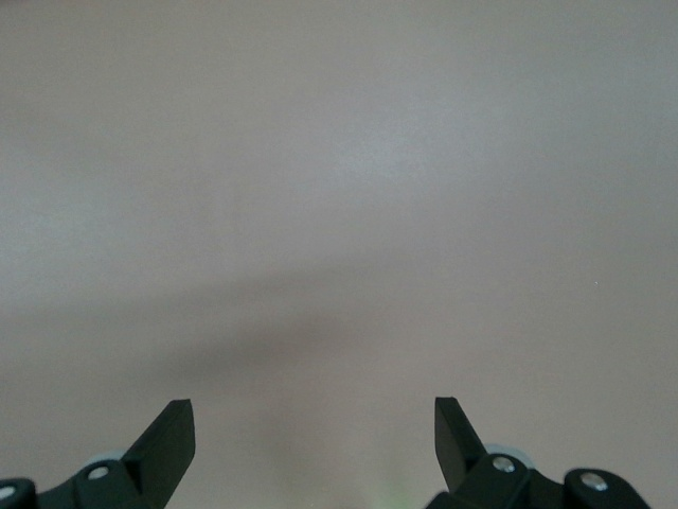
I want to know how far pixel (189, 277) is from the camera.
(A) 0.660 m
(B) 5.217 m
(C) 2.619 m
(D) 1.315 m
(A) 0.660 m
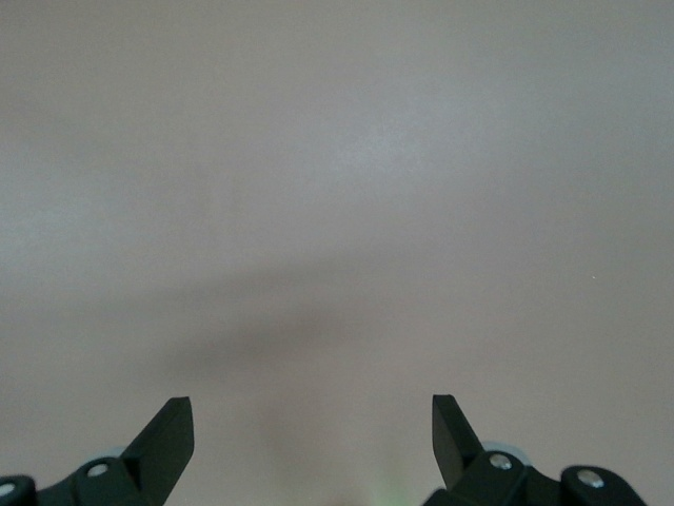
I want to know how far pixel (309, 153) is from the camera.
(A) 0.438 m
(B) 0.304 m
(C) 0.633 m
(C) 0.633 m
